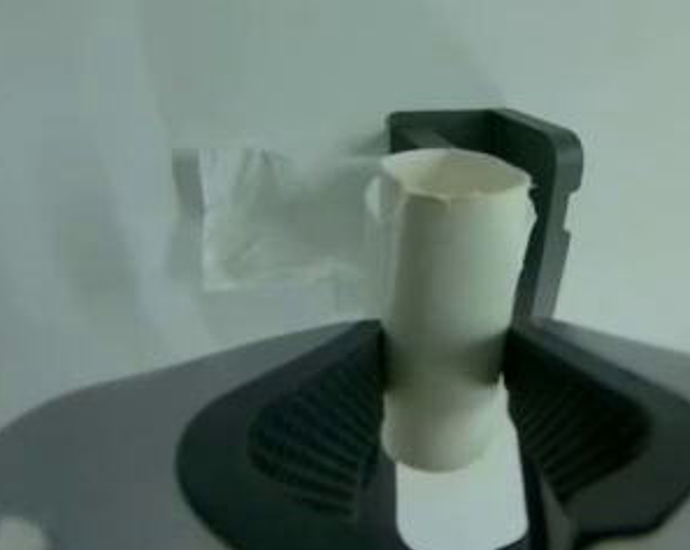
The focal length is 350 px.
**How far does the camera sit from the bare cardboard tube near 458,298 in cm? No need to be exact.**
approx. 9 cm

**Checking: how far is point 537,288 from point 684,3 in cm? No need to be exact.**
approx. 31 cm

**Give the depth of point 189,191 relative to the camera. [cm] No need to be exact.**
approx. 25 cm

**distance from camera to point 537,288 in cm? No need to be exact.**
approx. 20 cm

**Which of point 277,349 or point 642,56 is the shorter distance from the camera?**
point 277,349

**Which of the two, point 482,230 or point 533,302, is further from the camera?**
point 533,302

